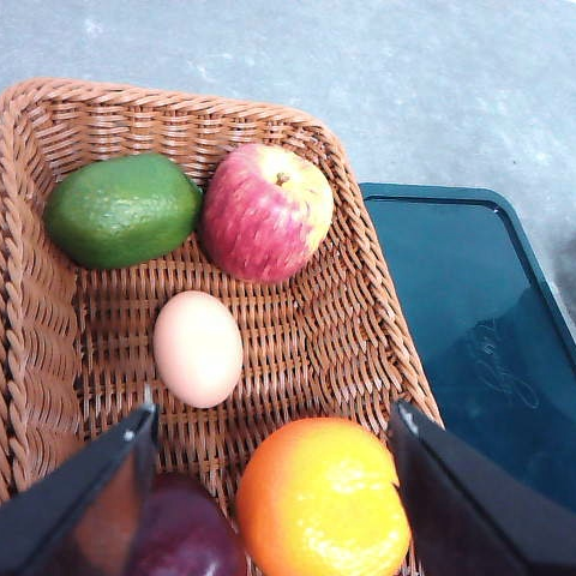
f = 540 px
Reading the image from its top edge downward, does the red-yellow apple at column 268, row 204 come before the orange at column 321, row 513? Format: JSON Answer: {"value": "yes"}
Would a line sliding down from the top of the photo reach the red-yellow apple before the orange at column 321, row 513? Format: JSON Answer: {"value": "yes"}
